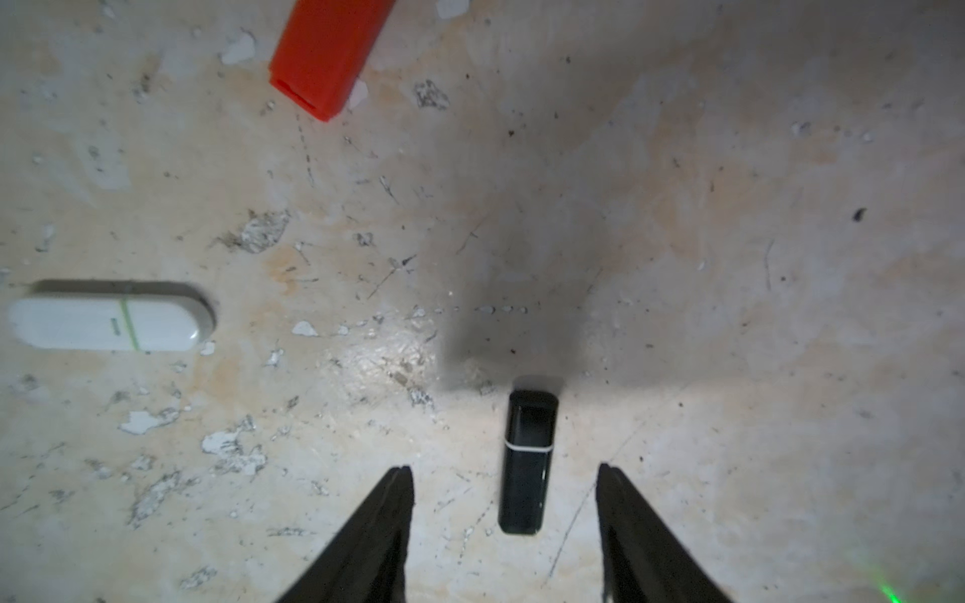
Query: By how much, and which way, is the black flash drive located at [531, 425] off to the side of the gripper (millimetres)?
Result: 13 to the right
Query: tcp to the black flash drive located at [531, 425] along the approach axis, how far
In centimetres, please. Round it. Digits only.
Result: 2
